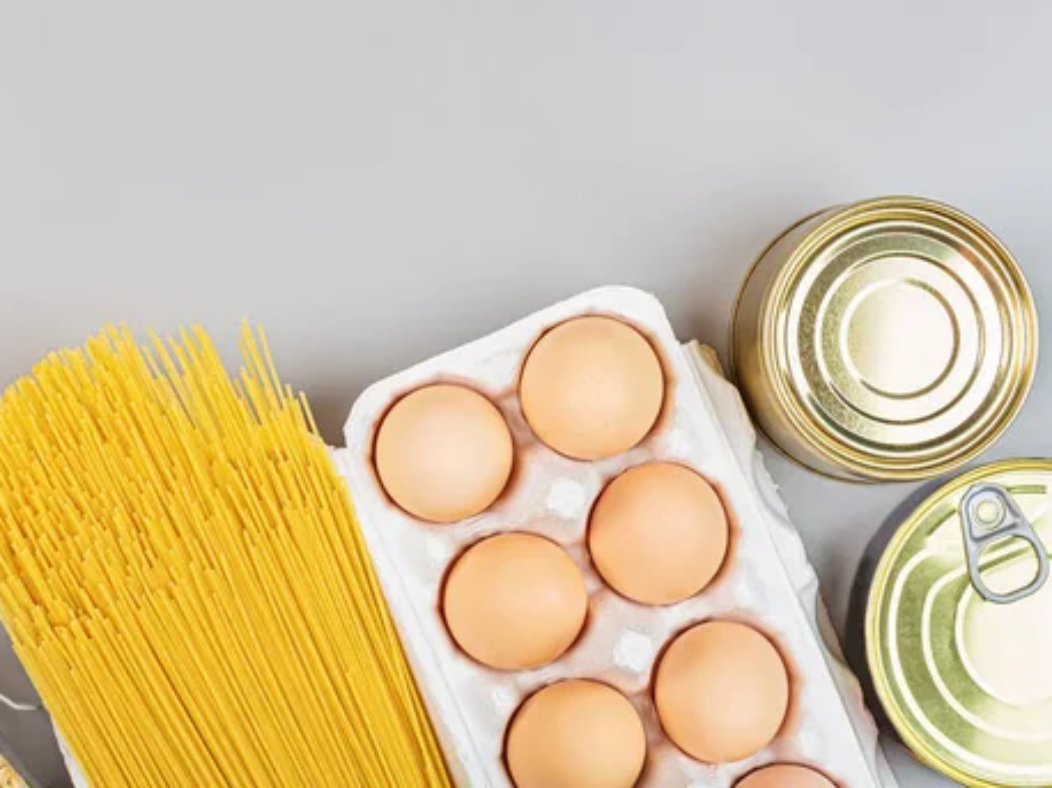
the pull-tab ring distance from lens: 23 inches
the brown egg seen at 722,692 distance from lens: 22 inches
the can rim seen at 791,396 distance from lens: 22 inches
pixel 421,637 distance from lens: 22 inches
the canned food tin seen at 885,341 distance from lens: 23 inches
pixel 1030,79 distance from lens: 25 inches
depth reading for pixel 5,504: 21 inches
range the can rim seen at 791,396 to the pull-tab ring seen at 998,527: 3 inches
